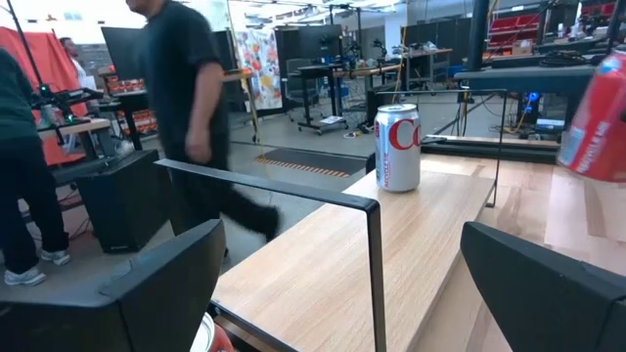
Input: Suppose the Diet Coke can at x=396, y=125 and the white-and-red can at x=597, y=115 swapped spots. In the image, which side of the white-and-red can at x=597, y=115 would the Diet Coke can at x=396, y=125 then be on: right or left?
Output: right
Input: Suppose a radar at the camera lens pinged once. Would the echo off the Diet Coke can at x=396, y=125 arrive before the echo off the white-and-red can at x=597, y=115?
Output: no
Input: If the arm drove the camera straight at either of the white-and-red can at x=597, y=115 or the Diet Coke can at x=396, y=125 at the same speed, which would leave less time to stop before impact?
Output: the white-and-red can
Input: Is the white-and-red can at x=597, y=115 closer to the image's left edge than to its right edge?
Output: no
